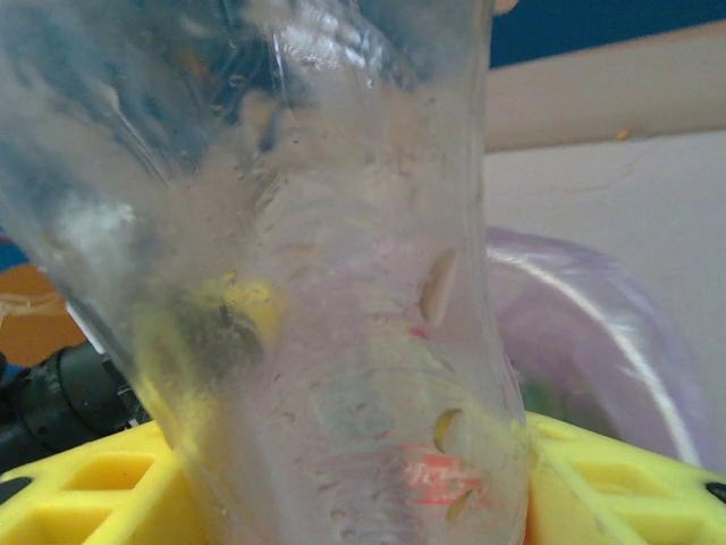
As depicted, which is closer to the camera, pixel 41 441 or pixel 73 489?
pixel 73 489

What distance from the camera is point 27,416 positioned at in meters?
0.25

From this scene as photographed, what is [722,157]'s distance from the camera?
1.557 ft

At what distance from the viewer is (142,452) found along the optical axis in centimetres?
7.3

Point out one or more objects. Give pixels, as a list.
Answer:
- liner (596, 329)

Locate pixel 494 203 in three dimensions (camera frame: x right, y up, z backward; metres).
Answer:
(0.181, 0.094, -0.607)

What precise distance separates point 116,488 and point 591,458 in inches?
3.07

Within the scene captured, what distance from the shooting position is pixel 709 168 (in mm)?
476

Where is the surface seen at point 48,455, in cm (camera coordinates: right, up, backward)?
(-18.1, -10.6, -25.5)

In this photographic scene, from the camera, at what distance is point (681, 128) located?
522mm

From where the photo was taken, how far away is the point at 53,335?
0.69 meters

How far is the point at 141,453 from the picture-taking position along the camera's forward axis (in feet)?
0.24

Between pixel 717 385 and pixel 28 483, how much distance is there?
497 mm

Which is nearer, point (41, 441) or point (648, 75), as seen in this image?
point (41, 441)

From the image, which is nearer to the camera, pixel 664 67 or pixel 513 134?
pixel 664 67

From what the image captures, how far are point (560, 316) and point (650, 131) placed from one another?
460mm

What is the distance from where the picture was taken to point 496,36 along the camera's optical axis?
0.50 meters
